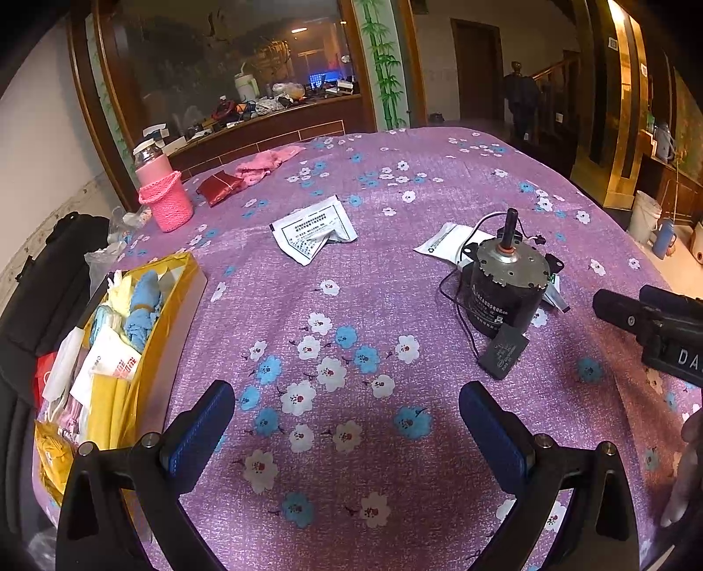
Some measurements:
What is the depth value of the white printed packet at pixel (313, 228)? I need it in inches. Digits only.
11.2
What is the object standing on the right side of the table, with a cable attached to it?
It is a black cylindrical electric motor with a shaft protruding from its top.
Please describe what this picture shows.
The picture shows an indoor room viewed from above a gripper, with a purple floral cloth covering a large surface on which several household items rest, and a person standing in the background.
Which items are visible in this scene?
Visible items include a motor, a white printed packet, a pink bottle in a knitted holder, a dark red item, a pink cloth, a yellow-lined box of assorted goods and a black bag or padded seat.
